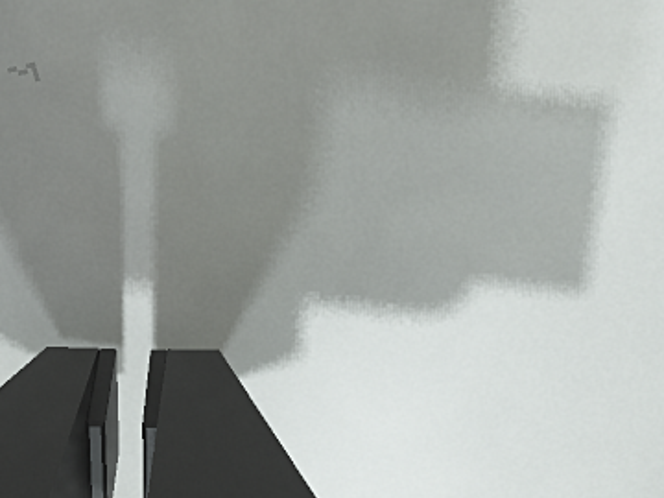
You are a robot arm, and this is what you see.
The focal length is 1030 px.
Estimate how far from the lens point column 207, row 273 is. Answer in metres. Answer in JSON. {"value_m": 0.149}
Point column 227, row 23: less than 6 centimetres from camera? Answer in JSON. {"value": false}
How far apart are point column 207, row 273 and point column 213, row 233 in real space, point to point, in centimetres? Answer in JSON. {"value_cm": 0.6}
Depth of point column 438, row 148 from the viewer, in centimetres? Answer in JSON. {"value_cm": 14.3}
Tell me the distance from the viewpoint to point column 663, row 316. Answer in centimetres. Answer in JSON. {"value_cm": 15.2}
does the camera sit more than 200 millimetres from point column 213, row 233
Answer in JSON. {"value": false}
